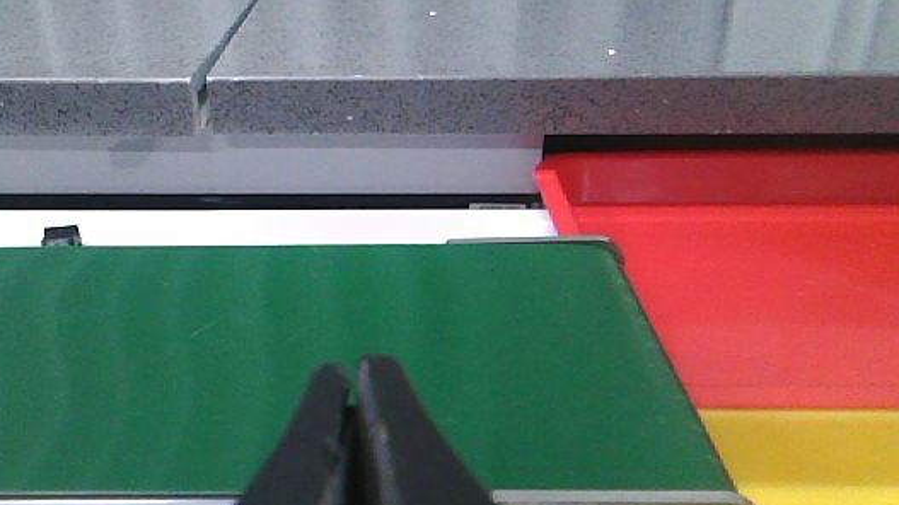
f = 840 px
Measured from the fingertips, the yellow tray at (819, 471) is 29 cm away.
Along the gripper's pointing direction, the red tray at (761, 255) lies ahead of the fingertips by 36 cm.
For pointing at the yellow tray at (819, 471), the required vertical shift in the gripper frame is down.
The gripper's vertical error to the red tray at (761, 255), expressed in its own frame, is 13 cm down.
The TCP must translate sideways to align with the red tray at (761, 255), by 24 cm to the right.
